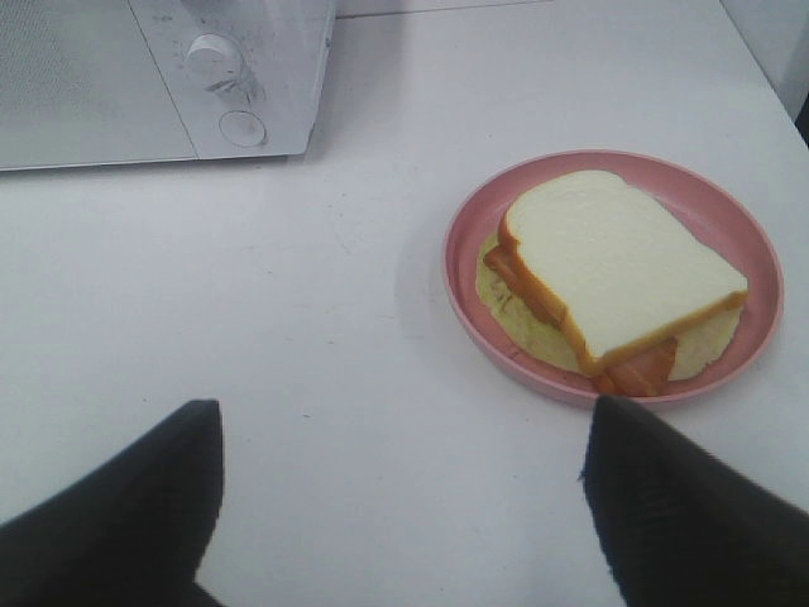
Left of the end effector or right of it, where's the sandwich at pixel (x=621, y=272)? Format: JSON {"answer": "right"}
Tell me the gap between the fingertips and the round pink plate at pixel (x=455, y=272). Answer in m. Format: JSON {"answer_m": 0.307}
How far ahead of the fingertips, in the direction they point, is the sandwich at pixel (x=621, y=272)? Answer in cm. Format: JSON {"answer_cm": 24.8}
